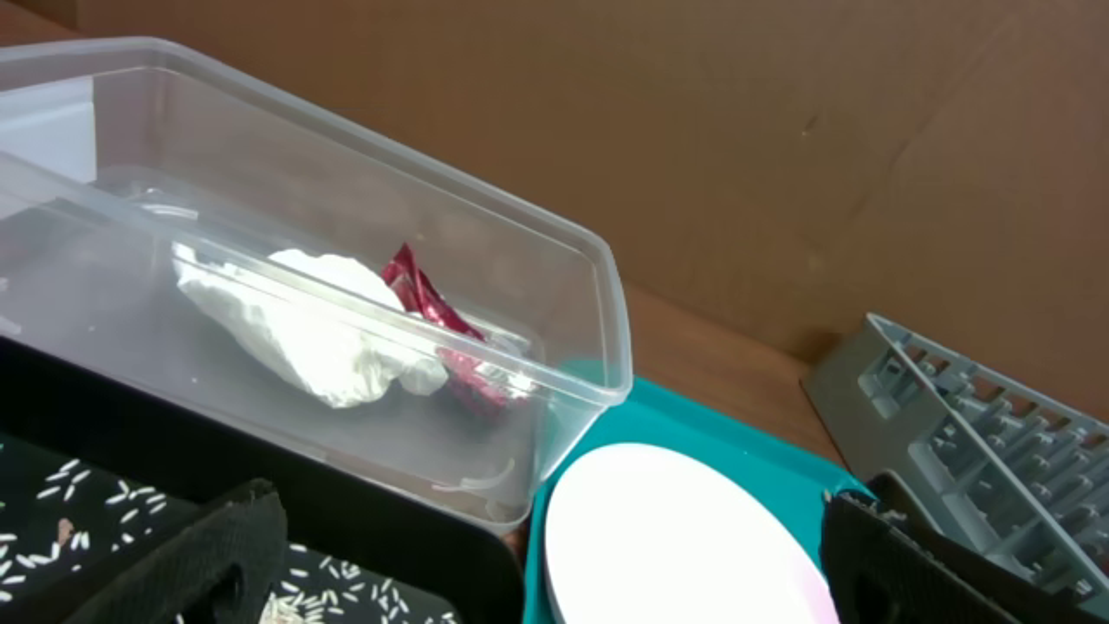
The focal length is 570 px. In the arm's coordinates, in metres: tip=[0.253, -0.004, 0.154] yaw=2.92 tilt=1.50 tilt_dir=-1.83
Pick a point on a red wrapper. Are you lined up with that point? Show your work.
Red wrapper: pixel (482, 396)
Going straight down, the gripper lands: below the image
Offset right in the image ~ 0.006 m
Offset up in the image ~ 0.131 m
Image right, in the arm's axes = (cos(yaw), sin(yaw)) = (cos(2.92), sin(2.92)) = (-0.976, 0.220)
Image up, in the arm's axes = (-sin(yaw), cos(yaw)) = (-0.220, -0.976)
Move = offset right * image right + offset up * image up = 0.006 * (-0.976, 0.220) + 0.131 * (-0.220, -0.976) = (-0.035, -0.127) m
New position = tip + move = (0.253, -0.004) + (-0.035, -0.127) = (0.218, -0.131) m
Length of the move = sqrt((-0.035)**2 + (-0.127)**2) = 0.132 m
Lined up (within 0.02 m)? 0.132 >= 0.02, so no
